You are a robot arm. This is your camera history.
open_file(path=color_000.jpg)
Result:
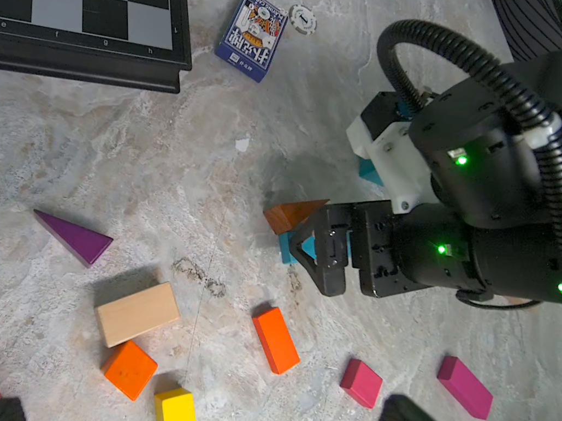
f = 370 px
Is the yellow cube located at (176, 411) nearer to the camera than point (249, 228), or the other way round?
The yellow cube located at (176, 411) is nearer.

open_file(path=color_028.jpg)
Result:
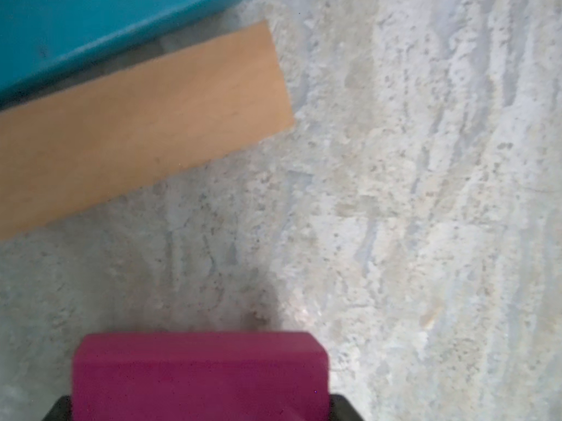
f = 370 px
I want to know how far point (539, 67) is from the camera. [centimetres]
13.6 centimetres, roughly.

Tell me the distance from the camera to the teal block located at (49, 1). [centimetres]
6.6 centimetres, roughly.

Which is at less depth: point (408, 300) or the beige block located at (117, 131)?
Going with the beige block located at (117, 131).

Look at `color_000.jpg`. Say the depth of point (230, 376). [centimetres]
Roughly 32.1 centimetres.

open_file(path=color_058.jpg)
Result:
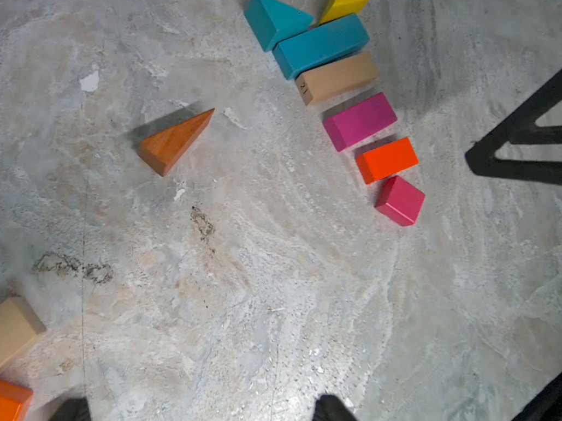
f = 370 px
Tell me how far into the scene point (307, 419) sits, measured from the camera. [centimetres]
I'd say 28.7 centimetres.

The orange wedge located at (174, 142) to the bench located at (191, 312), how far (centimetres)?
I'd say 11.8 centimetres.

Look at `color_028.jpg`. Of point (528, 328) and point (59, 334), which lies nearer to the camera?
Pretty sure it's point (59, 334).

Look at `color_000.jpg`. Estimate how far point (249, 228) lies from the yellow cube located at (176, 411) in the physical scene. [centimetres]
Looks like 16.5 centimetres.

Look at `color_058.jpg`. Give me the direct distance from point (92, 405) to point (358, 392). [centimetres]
Best guess: 19.9 centimetres.

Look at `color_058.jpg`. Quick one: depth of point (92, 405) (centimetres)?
Somewhere near 22.8 centimetres.

